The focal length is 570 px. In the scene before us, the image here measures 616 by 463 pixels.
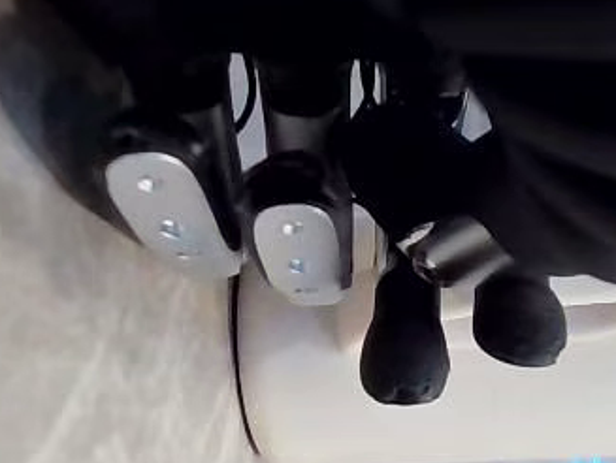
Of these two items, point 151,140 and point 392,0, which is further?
point 151,140

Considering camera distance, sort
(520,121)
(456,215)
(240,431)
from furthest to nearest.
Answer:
1. (240,431)
2. (456,215)
3. (520,121)

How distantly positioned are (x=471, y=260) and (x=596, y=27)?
41mm

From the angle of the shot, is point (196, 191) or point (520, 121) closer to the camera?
point (520, 121)

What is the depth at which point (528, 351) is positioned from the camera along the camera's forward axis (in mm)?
97

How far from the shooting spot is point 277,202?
9.6cm

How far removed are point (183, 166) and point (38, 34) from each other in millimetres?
25

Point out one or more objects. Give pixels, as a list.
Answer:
- cup [517,409]

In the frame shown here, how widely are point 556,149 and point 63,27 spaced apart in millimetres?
67

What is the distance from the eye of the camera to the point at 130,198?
0.096 meters

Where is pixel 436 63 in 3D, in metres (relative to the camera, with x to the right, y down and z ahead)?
(0.021, -0.026, 0.094)

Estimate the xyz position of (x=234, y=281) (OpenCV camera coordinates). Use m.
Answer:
(-0.021, 0.015, 0.171)

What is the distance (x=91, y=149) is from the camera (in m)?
0.091

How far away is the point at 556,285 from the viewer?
13.7 centimetres

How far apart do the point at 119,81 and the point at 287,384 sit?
95mm

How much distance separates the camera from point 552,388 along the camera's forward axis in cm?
16.3

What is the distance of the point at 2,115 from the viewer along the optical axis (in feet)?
0.227

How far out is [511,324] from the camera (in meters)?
0.098
